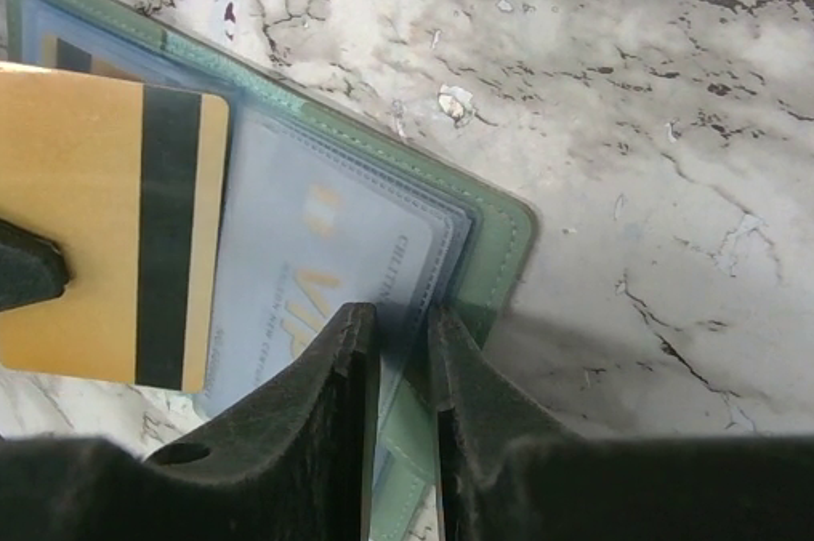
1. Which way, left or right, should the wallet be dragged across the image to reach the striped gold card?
left
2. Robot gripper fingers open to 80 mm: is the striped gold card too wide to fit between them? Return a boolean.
false
